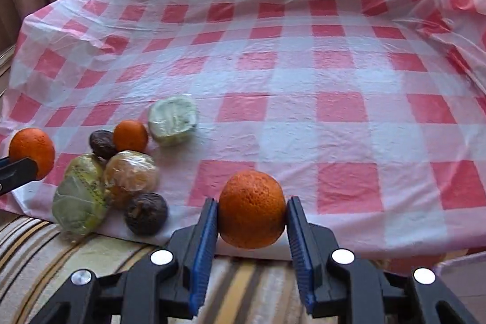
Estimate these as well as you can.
**Question:** After turning this image a quarter turn counterclockwise, is the orange-brown fruit at (251, 202) below or above the dark wrinkled fruit at (147, 210)?
(A) below
(B) above
**Answer:** (B)

**Question:** After turning the image a quarter turn counterclockwise, would the orange-brown fruit at (251, 202) sit above or below the dark wrinkled fruit at (147, 210)?
(A) below
(B) above
**Answer:** (B)

**Question:** In the OpenGL convention, where the camera looks down the negative z axis, which object has a z value nearer to zero, the dark wrinkled fruit at (147, 210) or the orange-brown fruit at (251, 202)?
(A) the dark wrinkled fruit
(B) the orange-brown fruit
**Answer:** (B)

